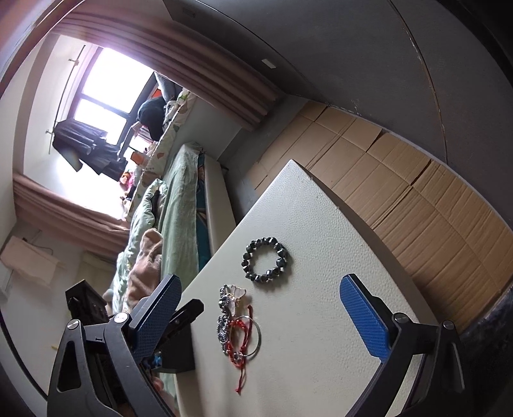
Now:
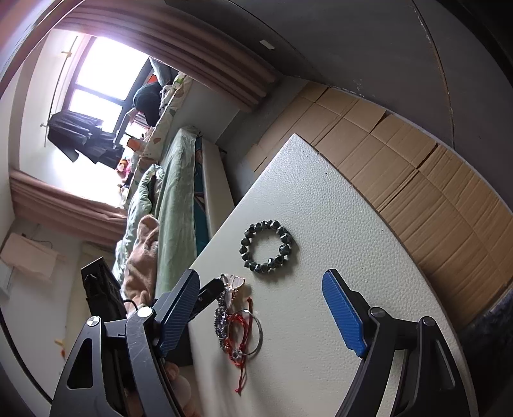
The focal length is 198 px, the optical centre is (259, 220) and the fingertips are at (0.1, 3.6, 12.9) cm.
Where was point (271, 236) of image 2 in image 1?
[269, 251]
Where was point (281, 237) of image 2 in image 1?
[278, 251]
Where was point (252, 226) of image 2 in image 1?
[253, 242]
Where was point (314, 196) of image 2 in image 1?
[306, 216]
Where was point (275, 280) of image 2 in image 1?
[272, 289]
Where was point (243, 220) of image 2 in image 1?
[245, 237]
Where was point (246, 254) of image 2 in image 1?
[247, 267]
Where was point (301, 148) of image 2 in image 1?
[297, 173]
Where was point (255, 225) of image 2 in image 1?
[255, 242]
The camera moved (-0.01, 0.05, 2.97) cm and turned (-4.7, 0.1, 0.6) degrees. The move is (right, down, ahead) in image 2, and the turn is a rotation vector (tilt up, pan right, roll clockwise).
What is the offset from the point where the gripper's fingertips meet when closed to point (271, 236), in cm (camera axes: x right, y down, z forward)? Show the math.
In image 1: (269, 251)
Lens distortion: small
Without the rotation = (269, 251) rotated by (4.7, -0.1, -0.6) degrees = (269, 234)
Disparity in x = 269 - 271 = -2 px, too small to triangulate
Depth by eye ≈ 20.1 cm
Right of the camera = (x - centre x) · depth / focal length = (271 - 259) · 20.1 / 198 = 1.2 cm
Down from the camera = (y - centre y) · depth / focal length = (236 - 220) · 20.1 / 198 = 1.6 cm
From the fingertips = (right, down, depth) - fingertips = (1.2, 1.6, 20.1) - (0.1, 3.6, 12.9) = (1.1, -2.0, 7.2) cm
If I closed now, would that point be between the fingertips? no
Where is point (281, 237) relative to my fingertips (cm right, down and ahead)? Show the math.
In image 1: (278, 251)
Lens distortion: small
Without the rotation = (278, 251) rotated by (4.7, -0.1, -0.6) degrees = (278, 234)
Disparity in x = 278 - 281 = -3 px, too small to triangulate
Depth by eye ≈ 17.6 cm
Right of the camera = (x - centre x) · depth / focal length = (281 - 259) · 17.6 / 198 = 2.0 cm
Down from the camera = (y - centre y) · depth / focal length = (237 - 220) · 17.6 / 198 = 1.5 cm
From the fingertips = (right, down, depth) - fingertips = (2.0, 1.5, 17.6) - (0.1, 3.6, 12.9) = (1.9, -2.1, 4.7) cm
If I closed now, would that point be between the fingertips? no
